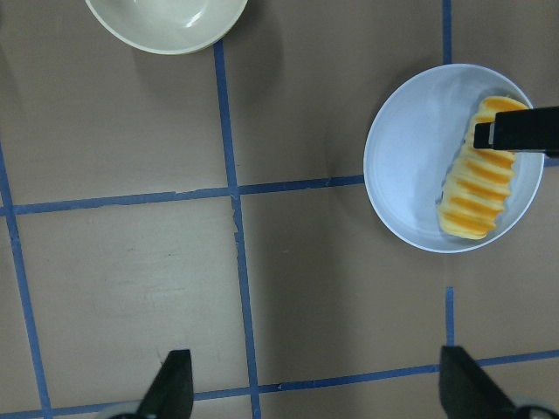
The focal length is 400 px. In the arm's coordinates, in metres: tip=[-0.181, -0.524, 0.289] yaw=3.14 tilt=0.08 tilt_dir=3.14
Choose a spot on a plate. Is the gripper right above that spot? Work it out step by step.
Plate: at (411, 166)
Going straight down, the gripper lands at: (274, 233)
Error right in the picture ≈ 0.155 m
Error up in the picture ≈ 0.070 m
Picture right, in the arm's axes = (cos(yaw), sin(yaw)) = (cos(3.14), sin(3.14)) = (-1.000, 0.002)
Picture up, in the arm's axes = (-sin(yaw), cos(yaw)) = (-0.002, -1.000)
Move = error right × picture right + error up × picture up = 0.155 × (-1.000, 0.002) + 0.070 × (-0.002, -1.000) = (-0.155, -0.070) m
New position = tip + move = (-0.181, -0.524) + (-0.155, -0.070) = (-0.336, -0.594) m
Distance to move = √((-0.155)² + (-0.070)²) = 0.170 m
Lined up (within 0.02 m)? 0.170 ≥ 0.02, so no
